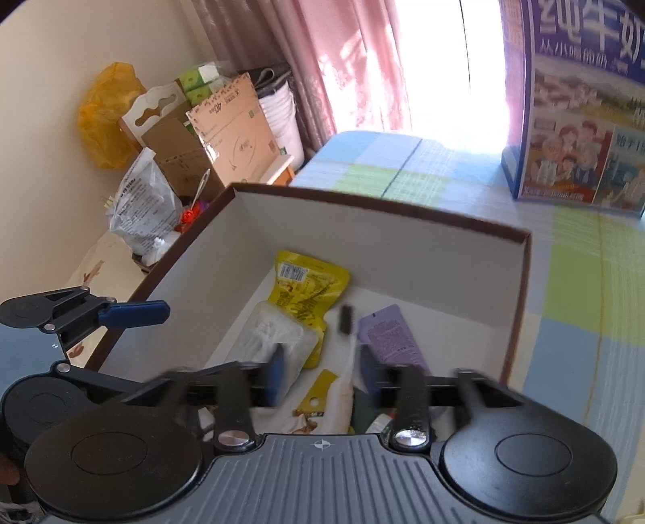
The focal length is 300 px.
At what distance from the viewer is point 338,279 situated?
0.912 ft

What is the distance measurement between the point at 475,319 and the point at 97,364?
12.18 inches

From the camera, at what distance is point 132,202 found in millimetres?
819

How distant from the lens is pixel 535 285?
235mm

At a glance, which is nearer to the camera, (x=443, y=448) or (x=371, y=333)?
(x=443, y=448)

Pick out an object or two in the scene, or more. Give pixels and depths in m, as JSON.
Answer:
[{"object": "white toothbrush", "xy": [348, 343], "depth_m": 0.257}]

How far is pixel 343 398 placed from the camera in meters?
0.225

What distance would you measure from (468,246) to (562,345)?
0.139 meters

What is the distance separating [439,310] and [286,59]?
4.391 feet

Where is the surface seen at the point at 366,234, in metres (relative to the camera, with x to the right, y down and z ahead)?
(0.038, -0.031, 0.229)

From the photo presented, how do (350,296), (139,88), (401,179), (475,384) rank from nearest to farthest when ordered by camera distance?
(475,384), (350,296), (401,179), (139,88)

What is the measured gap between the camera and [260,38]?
1110 millimetres

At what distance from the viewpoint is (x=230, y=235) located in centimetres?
26.9

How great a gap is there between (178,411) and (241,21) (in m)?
1.662

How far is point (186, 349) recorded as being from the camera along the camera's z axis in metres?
0.251

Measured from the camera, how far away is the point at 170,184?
39.21 inches

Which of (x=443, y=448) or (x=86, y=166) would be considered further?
(x=86, y=166)

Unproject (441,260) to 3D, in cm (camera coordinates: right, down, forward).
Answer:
(9.1, -1.1, 20.7)
